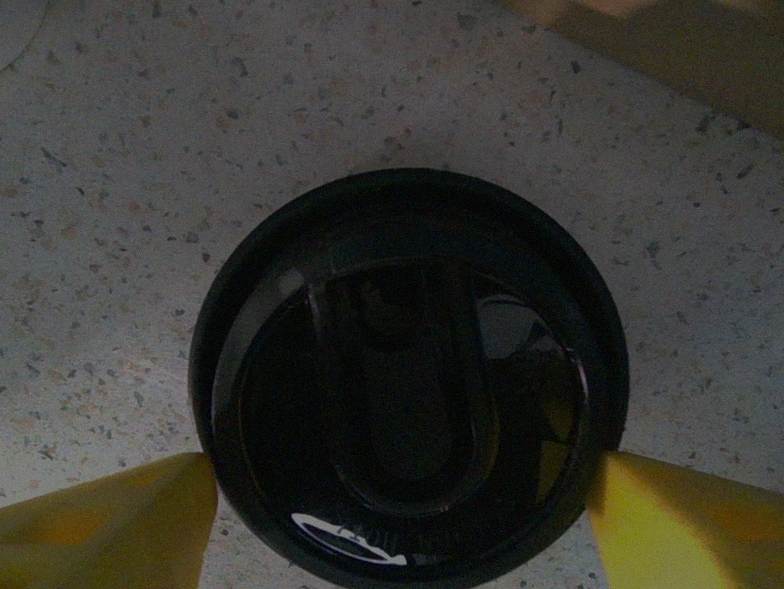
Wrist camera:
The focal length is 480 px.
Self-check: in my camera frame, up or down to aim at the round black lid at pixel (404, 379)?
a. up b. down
a. up

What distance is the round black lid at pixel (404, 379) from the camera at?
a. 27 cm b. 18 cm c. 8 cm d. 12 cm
c. 8 cm

